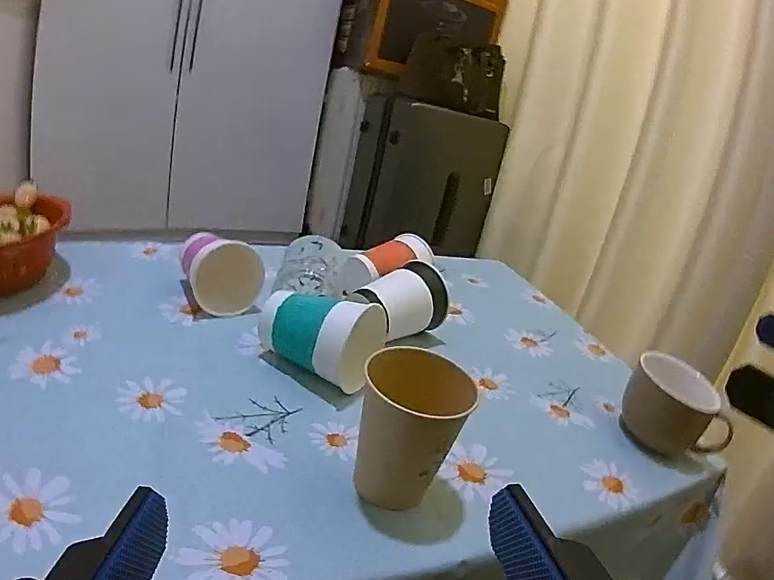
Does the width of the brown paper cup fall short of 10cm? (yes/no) yes
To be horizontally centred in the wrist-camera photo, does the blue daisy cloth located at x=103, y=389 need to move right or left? right
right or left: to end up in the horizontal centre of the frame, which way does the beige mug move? left
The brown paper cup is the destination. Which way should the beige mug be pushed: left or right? left
